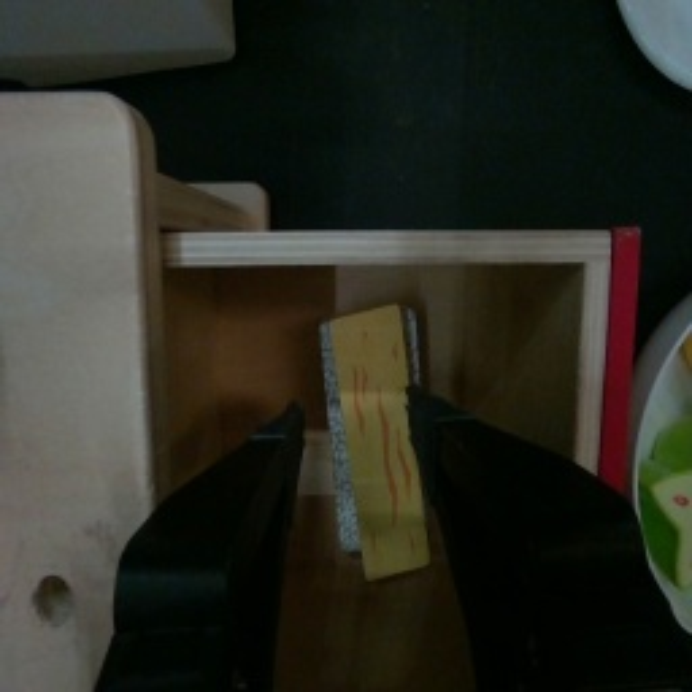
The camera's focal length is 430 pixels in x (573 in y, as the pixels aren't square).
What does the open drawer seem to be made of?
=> Wood, with a red-painted front
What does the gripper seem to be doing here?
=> It seems to be placing a toy food piece into an open drawer or picking it up from there.
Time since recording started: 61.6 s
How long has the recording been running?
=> 61.6 seconds
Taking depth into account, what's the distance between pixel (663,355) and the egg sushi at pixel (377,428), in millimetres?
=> 108 millimeters
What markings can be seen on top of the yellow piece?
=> It has thin, wavy reddish-orange streaks running along it.
